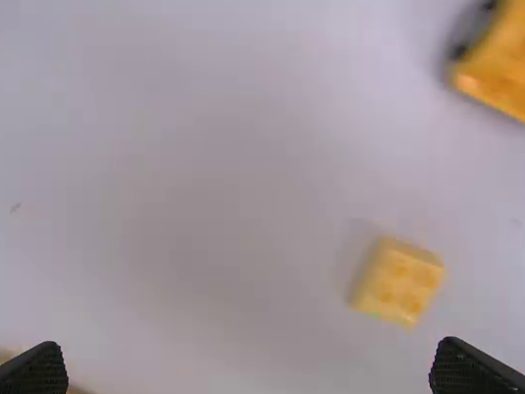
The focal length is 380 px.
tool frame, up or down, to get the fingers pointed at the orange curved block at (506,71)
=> up
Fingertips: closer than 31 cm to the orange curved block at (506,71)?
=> yes
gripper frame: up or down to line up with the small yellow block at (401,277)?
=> down
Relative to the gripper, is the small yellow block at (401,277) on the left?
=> no
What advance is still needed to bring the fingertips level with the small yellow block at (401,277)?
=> 3.8 in
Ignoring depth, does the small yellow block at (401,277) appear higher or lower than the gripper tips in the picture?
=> higher
